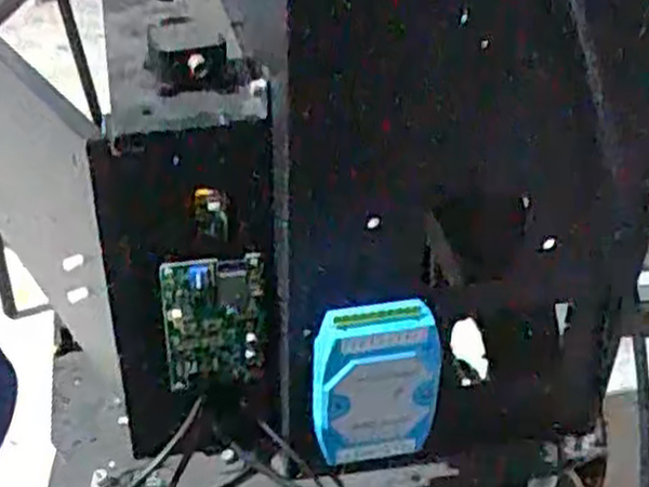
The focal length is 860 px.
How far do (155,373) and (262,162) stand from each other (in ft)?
0.52

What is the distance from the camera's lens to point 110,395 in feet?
2.05

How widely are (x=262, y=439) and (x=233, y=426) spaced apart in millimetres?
21

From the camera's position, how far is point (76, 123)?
45.5 cm

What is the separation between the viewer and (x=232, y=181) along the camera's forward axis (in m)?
0.48

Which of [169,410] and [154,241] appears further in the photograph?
[169,410]

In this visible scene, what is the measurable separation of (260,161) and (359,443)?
0.580ft

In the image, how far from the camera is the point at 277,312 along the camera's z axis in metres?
0.52

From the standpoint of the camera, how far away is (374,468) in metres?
0.58

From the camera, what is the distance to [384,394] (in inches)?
19.26

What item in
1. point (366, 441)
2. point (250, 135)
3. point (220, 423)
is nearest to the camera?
point (250, 135)

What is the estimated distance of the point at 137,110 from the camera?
477 millimetres

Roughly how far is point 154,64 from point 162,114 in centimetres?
4.8

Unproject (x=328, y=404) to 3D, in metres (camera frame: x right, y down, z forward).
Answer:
(0.002, 0.090, 0.484)

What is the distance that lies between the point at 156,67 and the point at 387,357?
215 mm

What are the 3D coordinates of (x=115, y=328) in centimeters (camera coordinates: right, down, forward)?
(-12.8, 5.2, 52.4)

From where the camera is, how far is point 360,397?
48.5cm

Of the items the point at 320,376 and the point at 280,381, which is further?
the point at 280,381

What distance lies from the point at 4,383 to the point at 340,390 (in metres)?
0.18

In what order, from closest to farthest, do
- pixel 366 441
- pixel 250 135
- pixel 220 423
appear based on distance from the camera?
pixel 250 135 < pixel 366 441 < pixel 220 423

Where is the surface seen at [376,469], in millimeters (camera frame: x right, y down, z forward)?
(35, 152, 583)

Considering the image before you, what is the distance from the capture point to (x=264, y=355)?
536 mm

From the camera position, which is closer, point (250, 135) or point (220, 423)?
point (250, 135)
